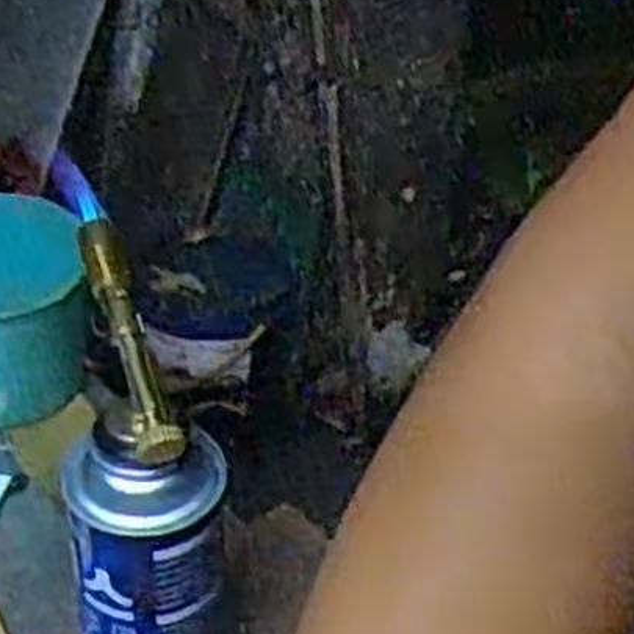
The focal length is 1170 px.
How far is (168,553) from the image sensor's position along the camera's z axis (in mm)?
472

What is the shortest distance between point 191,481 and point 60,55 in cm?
69.8

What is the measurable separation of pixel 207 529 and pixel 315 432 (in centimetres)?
120.6

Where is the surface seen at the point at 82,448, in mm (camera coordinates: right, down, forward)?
(-94, 53, 468)

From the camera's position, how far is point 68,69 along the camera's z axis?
1095 millimetres

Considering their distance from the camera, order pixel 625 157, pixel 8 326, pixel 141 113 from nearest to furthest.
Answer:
pixel 625 157, pixel 8 326, pixel 141 113

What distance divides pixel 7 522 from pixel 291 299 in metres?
0.867

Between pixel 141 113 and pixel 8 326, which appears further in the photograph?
pixel 141 113

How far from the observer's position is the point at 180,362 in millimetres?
1508

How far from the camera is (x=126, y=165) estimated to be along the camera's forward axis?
132.4 centimetres

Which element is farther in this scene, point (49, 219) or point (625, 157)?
point (49, 219)

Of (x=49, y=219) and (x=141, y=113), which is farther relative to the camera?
(x=141, y=113)

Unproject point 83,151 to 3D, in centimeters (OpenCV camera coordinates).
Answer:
(-25.9, -18.5, 129.0)

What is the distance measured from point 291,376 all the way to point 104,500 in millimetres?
1155

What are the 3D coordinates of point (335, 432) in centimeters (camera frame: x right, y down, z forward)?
(2.6, 16.5, 167.4)

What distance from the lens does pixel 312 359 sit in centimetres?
161.3

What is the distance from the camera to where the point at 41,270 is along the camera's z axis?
69.7 centimetres

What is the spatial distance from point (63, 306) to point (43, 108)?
56.2cm

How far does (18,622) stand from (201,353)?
2.905 feet

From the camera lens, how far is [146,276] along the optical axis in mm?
1410

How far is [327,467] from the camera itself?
5.596 ft

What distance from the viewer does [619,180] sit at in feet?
0.961

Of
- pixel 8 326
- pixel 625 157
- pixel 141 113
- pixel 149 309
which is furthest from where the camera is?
pixel 149 309
